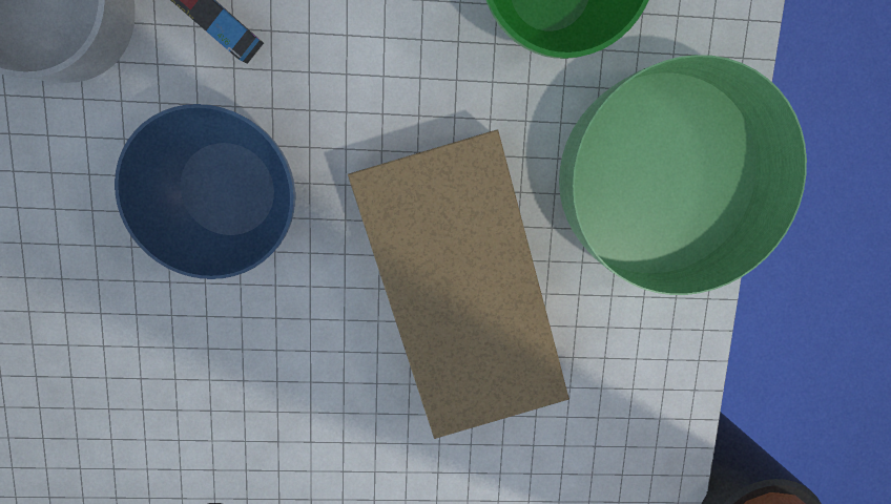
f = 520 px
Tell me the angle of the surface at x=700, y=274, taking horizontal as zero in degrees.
~85 deg
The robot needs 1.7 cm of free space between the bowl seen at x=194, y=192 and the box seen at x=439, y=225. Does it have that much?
yep
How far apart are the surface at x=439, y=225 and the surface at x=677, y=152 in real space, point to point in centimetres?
~16.7 cm
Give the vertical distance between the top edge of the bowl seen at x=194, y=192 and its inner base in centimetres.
~3.5 cm
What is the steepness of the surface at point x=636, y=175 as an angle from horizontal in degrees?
~0 deg
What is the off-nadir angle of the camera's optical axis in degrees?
~11 deg
